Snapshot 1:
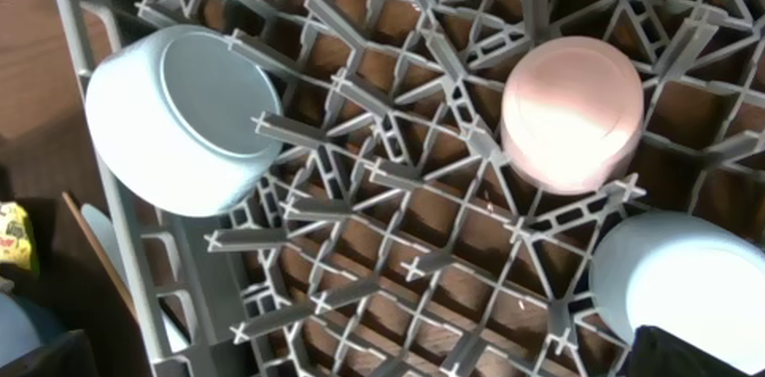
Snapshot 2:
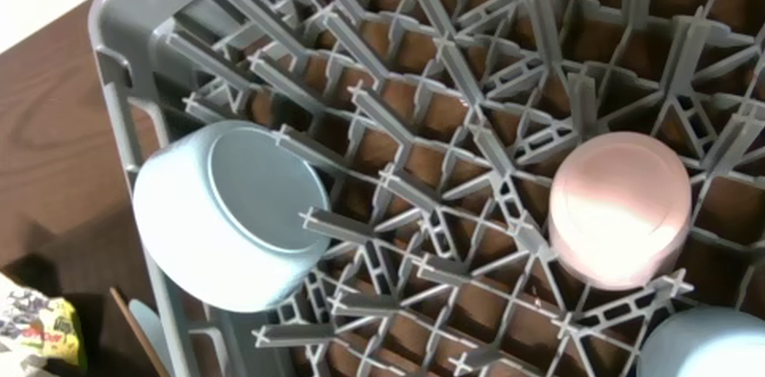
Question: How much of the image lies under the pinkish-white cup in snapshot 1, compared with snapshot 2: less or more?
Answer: more

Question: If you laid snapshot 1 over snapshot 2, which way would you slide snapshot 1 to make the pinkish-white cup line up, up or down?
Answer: down

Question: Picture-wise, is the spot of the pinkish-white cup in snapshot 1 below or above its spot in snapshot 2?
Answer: above

